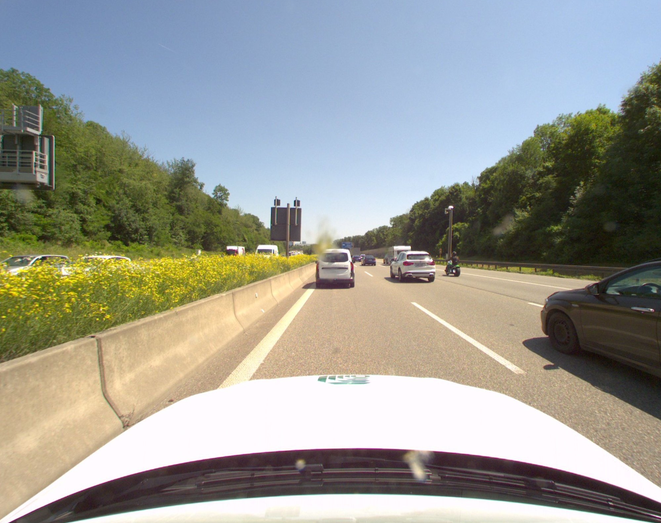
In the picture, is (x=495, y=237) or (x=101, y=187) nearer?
(x=495, y=237)

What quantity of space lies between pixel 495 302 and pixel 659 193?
19637 mm

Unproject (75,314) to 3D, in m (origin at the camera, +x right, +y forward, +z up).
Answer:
(-2.15, 2.80, -0.44)

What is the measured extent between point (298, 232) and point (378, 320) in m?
12.8

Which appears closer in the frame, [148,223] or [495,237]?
[495,237]

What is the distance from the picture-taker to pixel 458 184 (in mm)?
73514

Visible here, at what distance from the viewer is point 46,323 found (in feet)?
8.45

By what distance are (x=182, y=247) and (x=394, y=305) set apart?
68.6 m

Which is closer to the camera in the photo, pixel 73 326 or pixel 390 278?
pixel 73 326

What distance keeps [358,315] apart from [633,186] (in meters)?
27.1

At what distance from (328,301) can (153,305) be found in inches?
272

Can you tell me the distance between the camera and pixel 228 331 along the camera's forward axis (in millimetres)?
5692

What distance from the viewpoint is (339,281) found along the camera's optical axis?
14031 mm

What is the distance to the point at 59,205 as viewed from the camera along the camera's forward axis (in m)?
39.5

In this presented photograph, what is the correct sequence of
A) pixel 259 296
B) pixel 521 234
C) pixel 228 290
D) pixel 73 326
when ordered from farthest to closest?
1. pixel 521 234
2. pixel 259 296
3. pixel 228 290
4. pixel 73 326

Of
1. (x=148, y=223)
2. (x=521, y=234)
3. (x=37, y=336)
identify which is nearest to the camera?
(x=37, y=336)

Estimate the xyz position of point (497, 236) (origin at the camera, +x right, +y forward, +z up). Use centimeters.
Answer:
(2313, 4340, 337)

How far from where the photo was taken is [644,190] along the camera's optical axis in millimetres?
23514

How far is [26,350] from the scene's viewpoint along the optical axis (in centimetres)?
250

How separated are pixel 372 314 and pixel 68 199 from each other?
5037cm

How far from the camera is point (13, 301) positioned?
2.54 metres

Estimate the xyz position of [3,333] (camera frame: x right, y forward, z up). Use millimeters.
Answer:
(-2185, 2234, -473)

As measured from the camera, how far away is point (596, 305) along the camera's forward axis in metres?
4.08
